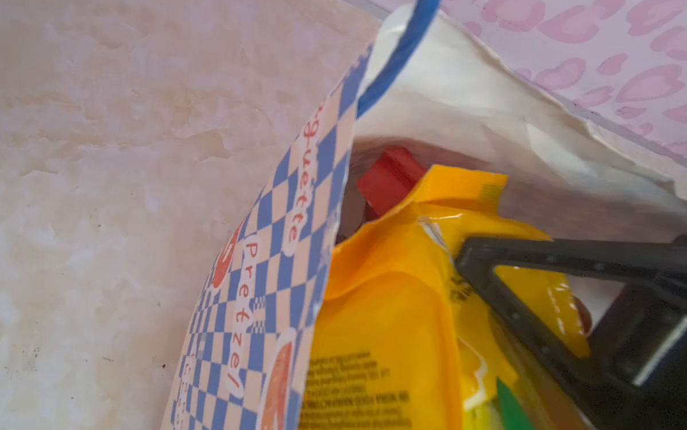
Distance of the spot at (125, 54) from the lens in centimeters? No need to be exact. 35
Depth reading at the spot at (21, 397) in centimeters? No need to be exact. 24
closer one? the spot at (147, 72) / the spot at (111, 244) spot at (111, 244)
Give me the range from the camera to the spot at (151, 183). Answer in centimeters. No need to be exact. 33
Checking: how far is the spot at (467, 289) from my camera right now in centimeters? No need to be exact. 15
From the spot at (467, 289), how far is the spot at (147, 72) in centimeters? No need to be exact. 34
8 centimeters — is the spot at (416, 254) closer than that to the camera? No.
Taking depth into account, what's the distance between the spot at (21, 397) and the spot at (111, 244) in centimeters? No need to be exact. 13
